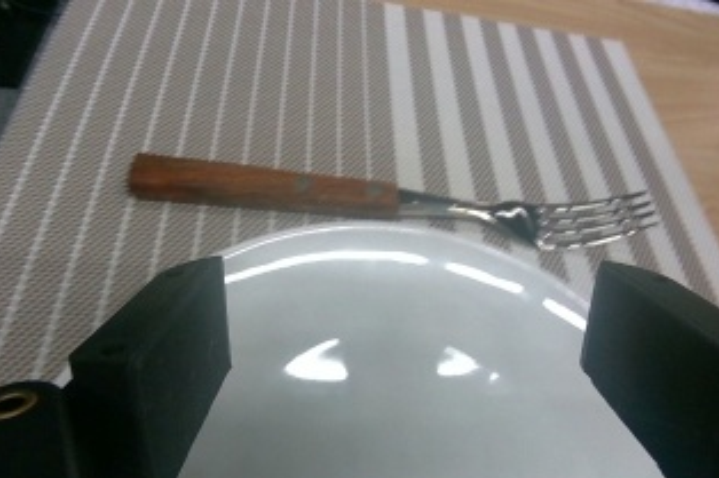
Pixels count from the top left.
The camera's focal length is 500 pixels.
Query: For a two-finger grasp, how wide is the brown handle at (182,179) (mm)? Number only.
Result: 15
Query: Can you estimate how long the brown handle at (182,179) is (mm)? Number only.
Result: 98
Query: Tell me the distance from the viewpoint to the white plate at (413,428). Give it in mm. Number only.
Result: 153
